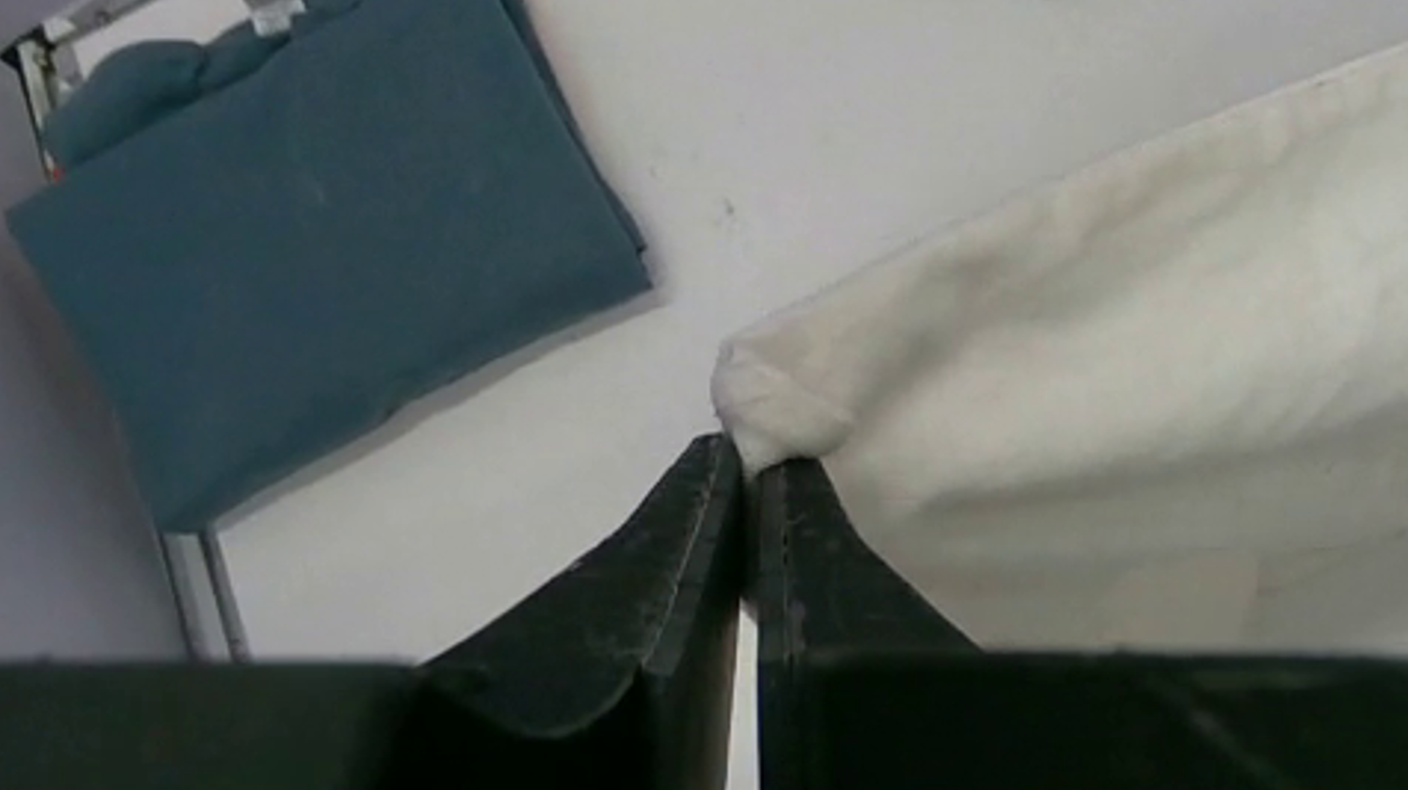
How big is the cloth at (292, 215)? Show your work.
Actual size ≈ 25.7 cm
Endpoints: (71, 334), (551, 77)
Apparent size = √((551 − 71)² + (334 − 77)²) = 544 px
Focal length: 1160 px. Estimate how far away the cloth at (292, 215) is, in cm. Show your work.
Depth = focal length × actual size / apparent size = 1160 × 25.7 / 544 = 54.8 cm
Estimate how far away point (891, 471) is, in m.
0.166
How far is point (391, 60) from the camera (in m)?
0.541
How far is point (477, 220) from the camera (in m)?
0.518
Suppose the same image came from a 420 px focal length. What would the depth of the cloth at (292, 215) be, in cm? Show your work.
Depth = focal length × actual size / apparent size = 420 × 25.7 / 544 = 19.8 cm
